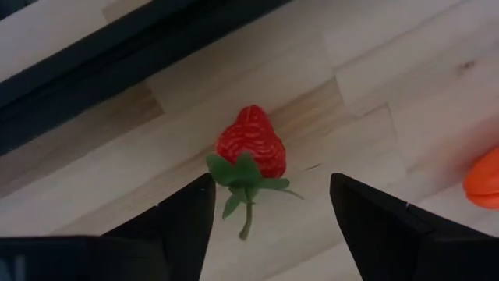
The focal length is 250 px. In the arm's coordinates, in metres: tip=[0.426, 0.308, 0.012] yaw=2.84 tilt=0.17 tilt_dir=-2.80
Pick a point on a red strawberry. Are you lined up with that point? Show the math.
Red strawberry: pixel (251, 147)
Going straight down, the gripper lands at: (274, 186)
Offset right in the picture ≈ -0.012 m
Offset up in the picture ≈ 0.020 m
Picture right, in the arm's axes = (cos(yaw), sin(yaw)) = (cos(2.84), sin(2.84)) = (-0.955, 0.297)
Picture up, in the arm's axes = (-sin(yaw), cos(yaw)) = (-0.297, -0.955)
Move = offset right · picture right + offset up · picture up = -0.012 · (-0.955, 0.297) + 0.020 · (-0.297, -0.955) = (0.006, -0.023) m
Goal = tip + move = (0.426, 0.308) + (0.006, -0.023) = (0.432, 0.285) m
Distance to move = √(0.006² + (-0.023)²) = 0.024 m
Lined up (within 0.02 m)? 0.024 ≥ 0.02, so no
